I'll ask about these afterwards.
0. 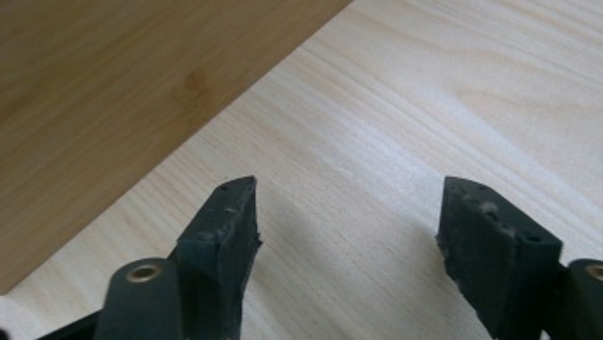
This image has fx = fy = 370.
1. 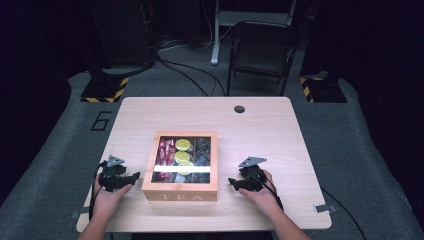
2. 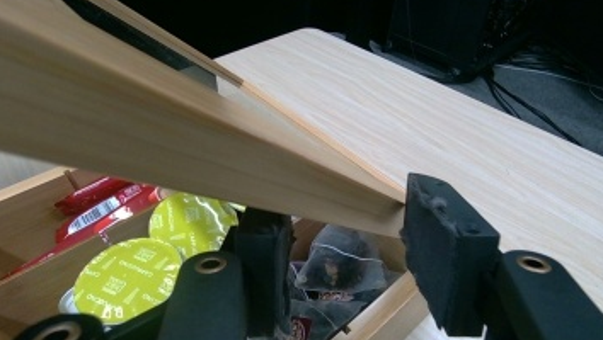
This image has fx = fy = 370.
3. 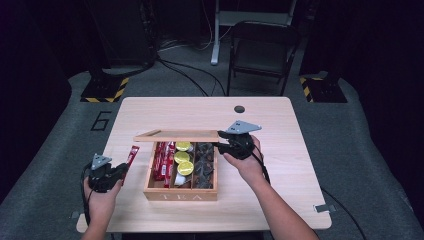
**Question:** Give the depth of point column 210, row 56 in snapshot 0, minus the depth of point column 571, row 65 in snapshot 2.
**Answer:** -169.7 cm.

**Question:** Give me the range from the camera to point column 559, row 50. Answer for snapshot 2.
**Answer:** 178.6 cm.

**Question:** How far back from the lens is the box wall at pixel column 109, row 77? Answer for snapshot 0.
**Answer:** 9.8 cm.

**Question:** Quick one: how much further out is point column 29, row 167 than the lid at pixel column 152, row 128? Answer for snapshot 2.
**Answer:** 33.1 cm.

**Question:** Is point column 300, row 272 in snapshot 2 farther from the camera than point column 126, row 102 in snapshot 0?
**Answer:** Yes.

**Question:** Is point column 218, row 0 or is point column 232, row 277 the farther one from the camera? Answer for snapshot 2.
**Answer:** Point column 218, row 0.

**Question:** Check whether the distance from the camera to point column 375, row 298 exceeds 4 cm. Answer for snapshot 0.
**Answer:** Yes.

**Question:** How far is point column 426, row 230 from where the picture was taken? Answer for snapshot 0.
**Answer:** 11.2 cm.

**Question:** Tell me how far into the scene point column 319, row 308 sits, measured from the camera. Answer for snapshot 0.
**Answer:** 10.5 cm.

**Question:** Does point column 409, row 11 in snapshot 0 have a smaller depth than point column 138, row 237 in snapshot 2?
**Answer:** Yes.

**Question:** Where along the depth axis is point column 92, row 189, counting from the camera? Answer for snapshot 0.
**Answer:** 11.7 cm.

